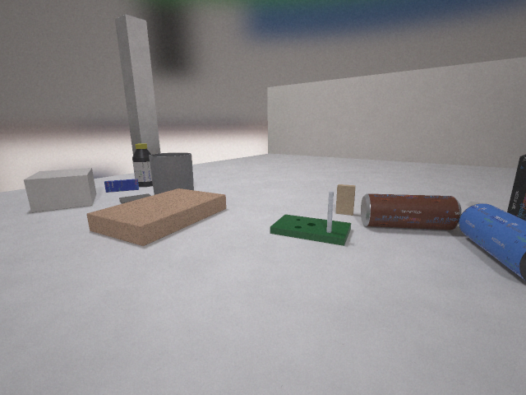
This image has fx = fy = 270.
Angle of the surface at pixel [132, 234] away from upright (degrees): 0°
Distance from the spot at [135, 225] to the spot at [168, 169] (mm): 244 mm
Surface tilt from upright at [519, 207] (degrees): 0°
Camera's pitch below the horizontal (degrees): 15°
